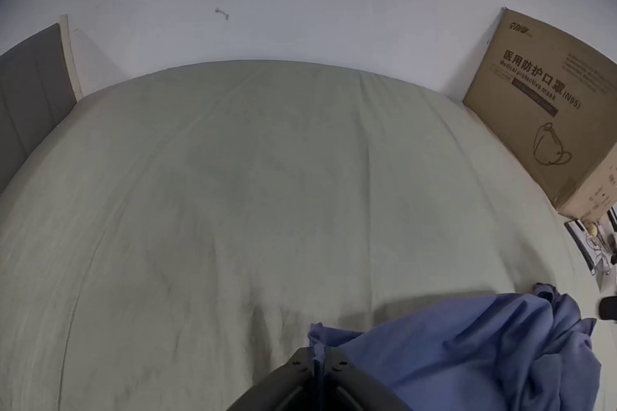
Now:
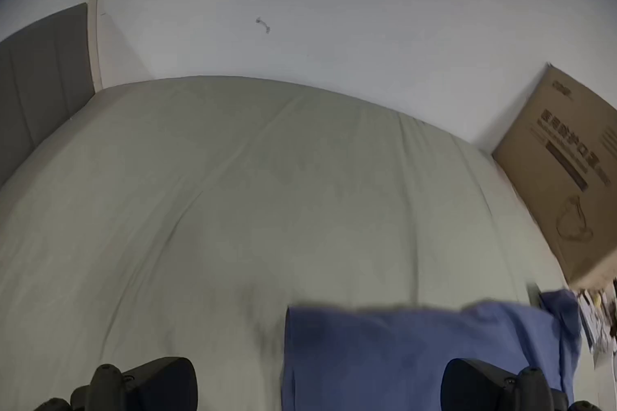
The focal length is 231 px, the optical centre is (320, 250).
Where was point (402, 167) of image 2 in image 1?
[357, 107]
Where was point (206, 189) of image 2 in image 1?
[180, 140]
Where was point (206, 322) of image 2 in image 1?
[176, 223]
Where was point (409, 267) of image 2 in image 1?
[360, 171]
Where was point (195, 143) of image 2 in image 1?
[170, 114]
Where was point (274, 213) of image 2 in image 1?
[236, 145]
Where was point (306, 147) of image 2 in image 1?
[265, 101]
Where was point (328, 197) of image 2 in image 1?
[283, 130]
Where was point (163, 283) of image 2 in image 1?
[143, 204]
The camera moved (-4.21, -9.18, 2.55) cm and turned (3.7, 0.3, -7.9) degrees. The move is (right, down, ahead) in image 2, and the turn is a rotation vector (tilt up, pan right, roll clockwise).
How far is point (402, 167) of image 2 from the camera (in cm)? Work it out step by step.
Match in image 1: (357, 107)
Lens distortion: too large to triangulate
Depth ≈ 38.9 cm
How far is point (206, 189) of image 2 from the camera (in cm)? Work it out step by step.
Match in image 1: (180, 140)
Lens distortion: too large to triangulate
Depth ≈ 25.0 cm
